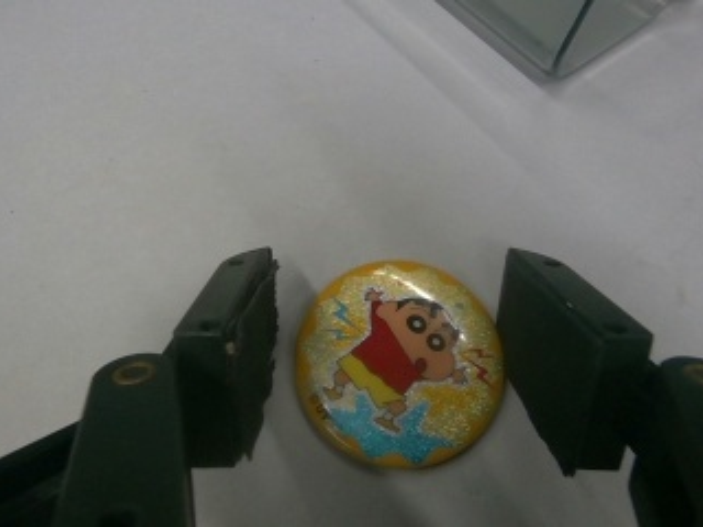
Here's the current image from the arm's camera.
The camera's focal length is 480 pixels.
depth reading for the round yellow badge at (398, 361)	10.0 cm
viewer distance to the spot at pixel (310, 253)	11.7 cm
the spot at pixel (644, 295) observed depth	11.4 cm
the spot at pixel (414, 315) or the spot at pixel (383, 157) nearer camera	the spot at pixel (414, 315)
